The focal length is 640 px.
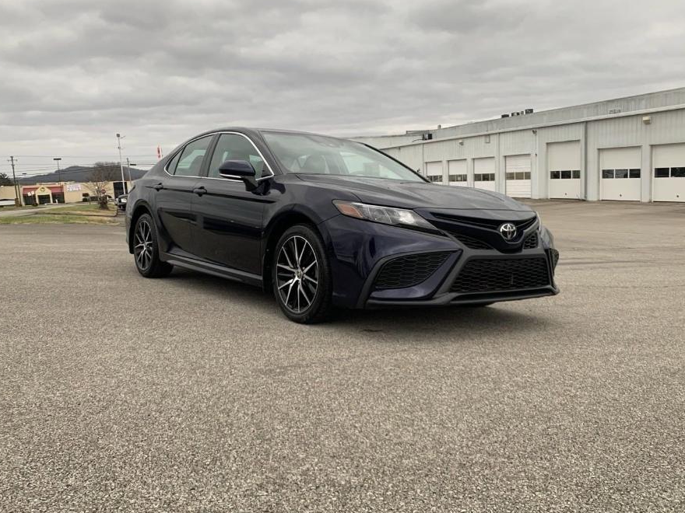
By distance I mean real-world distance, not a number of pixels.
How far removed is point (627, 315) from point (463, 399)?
2.65m

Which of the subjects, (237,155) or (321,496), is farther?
(237,155)

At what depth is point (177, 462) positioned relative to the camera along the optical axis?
232cm

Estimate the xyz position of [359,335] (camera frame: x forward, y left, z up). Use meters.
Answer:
(4.33, -0.11, -0.54)

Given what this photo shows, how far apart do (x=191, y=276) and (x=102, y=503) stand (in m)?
5.18

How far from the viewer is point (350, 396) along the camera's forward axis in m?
3.08

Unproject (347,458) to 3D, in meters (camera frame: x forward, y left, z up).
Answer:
(2.38, -0.02, -0.75)

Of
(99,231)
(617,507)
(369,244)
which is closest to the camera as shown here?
(617,507)

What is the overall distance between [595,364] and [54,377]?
2.97 meters

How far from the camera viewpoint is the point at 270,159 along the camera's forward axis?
5.20 meters

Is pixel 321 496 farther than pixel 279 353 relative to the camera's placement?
No

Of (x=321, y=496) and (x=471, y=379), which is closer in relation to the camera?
(x=321, y=496)

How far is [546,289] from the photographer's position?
4586 millimetres

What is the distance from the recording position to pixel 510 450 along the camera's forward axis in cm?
246

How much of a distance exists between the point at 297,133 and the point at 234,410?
3.53 metres

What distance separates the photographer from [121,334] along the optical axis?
14.0ft

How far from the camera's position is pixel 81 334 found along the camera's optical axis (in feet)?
13.9

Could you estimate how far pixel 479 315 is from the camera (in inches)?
200

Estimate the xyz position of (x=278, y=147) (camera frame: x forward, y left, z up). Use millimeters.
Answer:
(5372, 543, 925)

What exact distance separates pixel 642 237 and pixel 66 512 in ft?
47.5

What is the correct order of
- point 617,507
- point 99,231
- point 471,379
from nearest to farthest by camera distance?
point 617,507 < point 471,379 < point 99,231

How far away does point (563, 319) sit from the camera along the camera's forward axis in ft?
16.3

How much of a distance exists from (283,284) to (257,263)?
0.37 m
